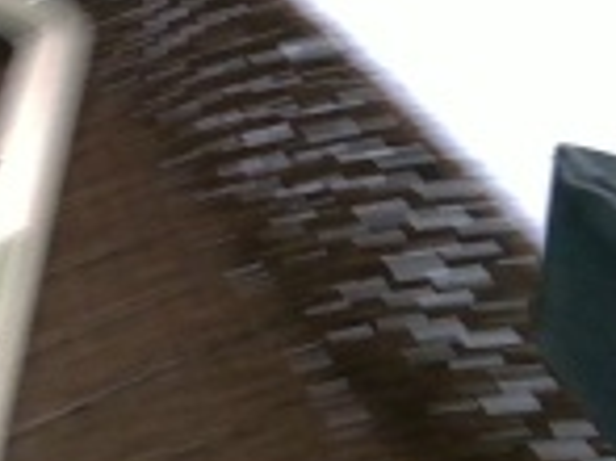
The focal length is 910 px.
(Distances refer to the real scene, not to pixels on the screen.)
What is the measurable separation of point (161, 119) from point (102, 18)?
0.052 metres

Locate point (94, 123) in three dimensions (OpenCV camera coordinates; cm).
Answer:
(-8.7, -4.3, 35.8)

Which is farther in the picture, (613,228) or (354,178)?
(354,178)

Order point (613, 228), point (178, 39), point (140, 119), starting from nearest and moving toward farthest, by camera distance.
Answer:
point (613, 228), point (178, 39), point (140, 119)

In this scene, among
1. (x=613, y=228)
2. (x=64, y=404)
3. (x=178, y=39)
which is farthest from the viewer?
(x=178, y=39)

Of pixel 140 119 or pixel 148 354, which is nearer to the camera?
pixel 148 354

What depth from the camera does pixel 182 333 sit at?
0.989ft

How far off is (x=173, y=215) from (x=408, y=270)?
12.1 cm

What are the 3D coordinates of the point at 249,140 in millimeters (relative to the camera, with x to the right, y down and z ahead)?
(-19, -28, 285)

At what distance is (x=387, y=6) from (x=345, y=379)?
0.233 metres

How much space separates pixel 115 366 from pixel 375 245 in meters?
0.097

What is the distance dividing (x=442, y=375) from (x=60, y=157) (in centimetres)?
17.7

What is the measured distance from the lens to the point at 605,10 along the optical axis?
1.583 feet

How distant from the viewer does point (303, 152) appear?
262 millimetres

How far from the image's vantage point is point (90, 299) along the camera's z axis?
0.995ft

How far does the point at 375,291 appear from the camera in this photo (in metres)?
0.255

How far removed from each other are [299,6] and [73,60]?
6.51 inches

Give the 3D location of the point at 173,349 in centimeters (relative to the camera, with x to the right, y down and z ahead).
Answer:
(-4.5, 3.9, 29.7)

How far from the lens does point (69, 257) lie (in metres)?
0.313

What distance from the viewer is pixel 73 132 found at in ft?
1.165

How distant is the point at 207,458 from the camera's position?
0.901 ft

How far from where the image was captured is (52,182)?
0.335m

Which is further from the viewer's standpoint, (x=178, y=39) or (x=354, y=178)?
(x=178, y=39)
